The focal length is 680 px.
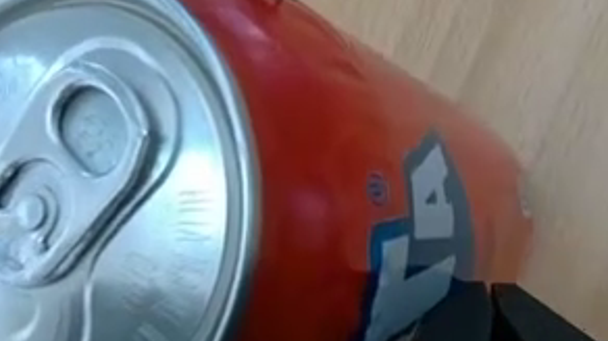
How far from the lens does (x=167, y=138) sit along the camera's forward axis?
8.5cm

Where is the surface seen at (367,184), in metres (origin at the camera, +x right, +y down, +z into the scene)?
(0.009, 0.002, 0.092)

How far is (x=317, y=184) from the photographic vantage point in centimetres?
8.5

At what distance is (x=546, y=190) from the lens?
153 mm

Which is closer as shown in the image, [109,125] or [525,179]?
[109,125]

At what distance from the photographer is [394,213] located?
0.312 feet

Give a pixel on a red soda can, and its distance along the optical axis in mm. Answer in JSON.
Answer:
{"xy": [271, 211], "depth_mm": 80}

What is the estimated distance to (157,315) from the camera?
0.274ft

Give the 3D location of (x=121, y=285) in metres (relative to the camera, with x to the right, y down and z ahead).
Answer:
(-0.022, 0.014, 0.087)

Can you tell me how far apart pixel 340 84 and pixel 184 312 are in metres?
0.037

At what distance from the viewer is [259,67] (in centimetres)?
8.5

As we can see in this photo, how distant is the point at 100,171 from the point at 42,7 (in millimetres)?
24

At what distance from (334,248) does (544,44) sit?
100 mm

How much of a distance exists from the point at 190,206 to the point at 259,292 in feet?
0.043

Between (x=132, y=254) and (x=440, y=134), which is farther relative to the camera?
(x=440, y=134)

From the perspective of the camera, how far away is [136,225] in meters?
0.086

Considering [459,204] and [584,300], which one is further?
[584,300]

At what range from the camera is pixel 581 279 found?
147mm
